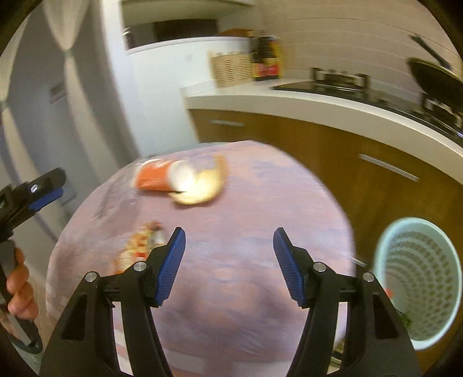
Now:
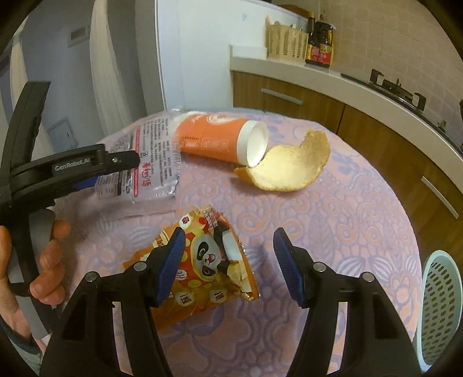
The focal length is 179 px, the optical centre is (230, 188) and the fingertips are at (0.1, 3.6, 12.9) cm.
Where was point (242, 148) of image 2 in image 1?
[171, 181]
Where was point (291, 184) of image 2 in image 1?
[206, 196]
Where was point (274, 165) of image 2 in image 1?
[197, 186]
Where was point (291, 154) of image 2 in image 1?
[207, 176]
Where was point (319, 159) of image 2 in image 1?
[221, 175]
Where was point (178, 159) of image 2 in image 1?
[136, 196]
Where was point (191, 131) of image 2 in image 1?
[144, 175]
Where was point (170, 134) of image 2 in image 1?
[132, 179]
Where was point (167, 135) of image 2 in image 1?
[129, 182]
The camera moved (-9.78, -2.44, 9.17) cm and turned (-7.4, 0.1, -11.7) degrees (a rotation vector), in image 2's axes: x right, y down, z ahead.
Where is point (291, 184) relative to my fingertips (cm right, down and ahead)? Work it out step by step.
Match in image 1: (206, 196)
Lens distortion: small
Without the rotation = (206, 196) rotated by (7.4, -0.1, 11.7) degrees = (207, 168)
Shift in x = 207 - 291 = -84 px
Pixels from centre = 207 - 230 = -23 px
Depth = (focal length · move right - pixels from centre · move ahead) / shift = (179 · (-9.78) - (-23) · 9.17) / (-84) = (-1750.62 - (-210.91)) / (-84) = -1539.71 / (-84) = 18.3 cm
Right of the camera ≈ 6.5 cm
Down from the camera ≈ -0.5 cm
From the fingertips = (right, down, depth) - fingertips = (6.5, -0.5, 18.3) - (0.1, 3.6, 12.9) = (6.4, -4.1, 5.4) cm
If I closed now, would that point be between the fingertips? no
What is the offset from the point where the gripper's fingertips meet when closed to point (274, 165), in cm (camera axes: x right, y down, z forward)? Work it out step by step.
Match in image 1: (197, 186)
Lens distortion: small
Without the rotation = (197, 186) rotated by (7.4, -0.1, 11.7) degrees = (200, 156)
Shift in x = 200 - 274 = -74 px
Pixels from centre = 200 - 230 = -30 px
Depth = (focal length · move right - pixels from centre · move ahead) / shift = (179 · (-9.78) - (-30) · 9.17) / (-74) = (-1750.62 - (-275.1)) / (-74) = -1475.52 / (-74) = 19.9 cm
Right of the camera ≈ 5.1 cm
Down from the camera ≈ -2.7 cm
From the fingertips = (right, down, depth) - fingertips = (5.1, -2.7, 19.9) - (0.1, 3.6, 12.9) = (5.0, -6.3, 7.0) cm
If I closed now, would that point be between the fingertips? no
